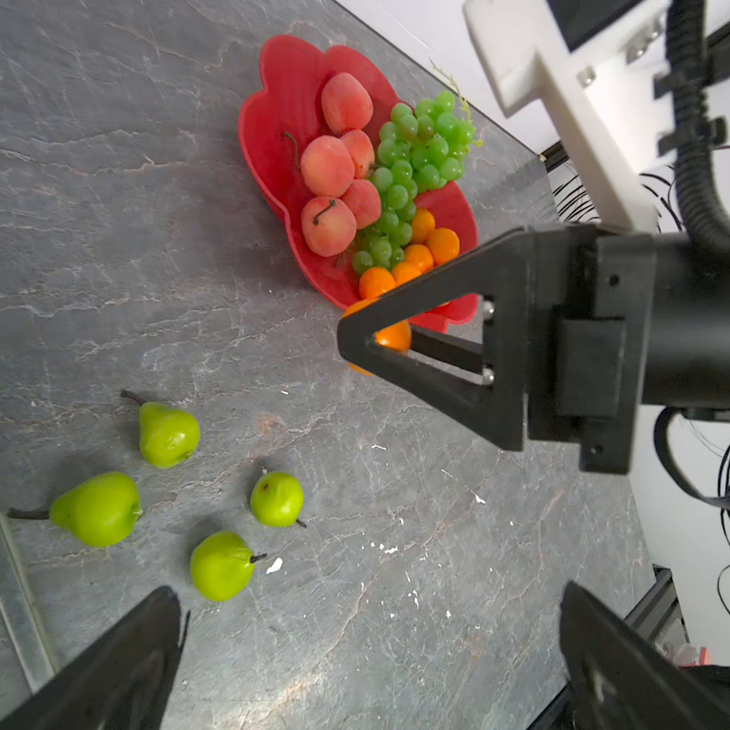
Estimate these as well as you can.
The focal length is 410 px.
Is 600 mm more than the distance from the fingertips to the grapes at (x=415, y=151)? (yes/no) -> yes
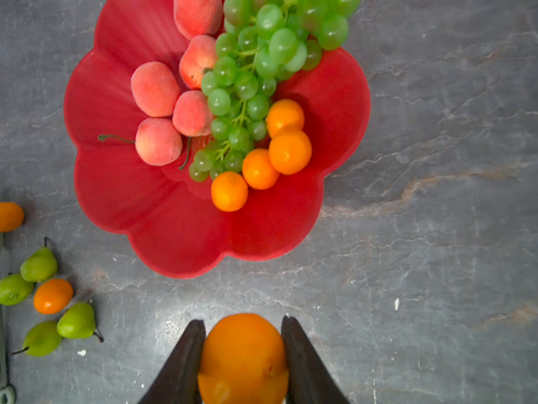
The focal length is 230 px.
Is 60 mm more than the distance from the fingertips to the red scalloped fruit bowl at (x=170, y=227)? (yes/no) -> no
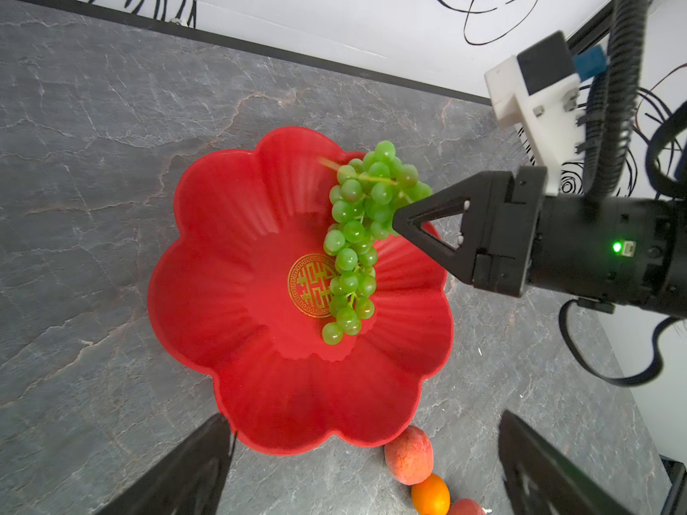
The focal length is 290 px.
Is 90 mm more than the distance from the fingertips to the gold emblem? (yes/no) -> no
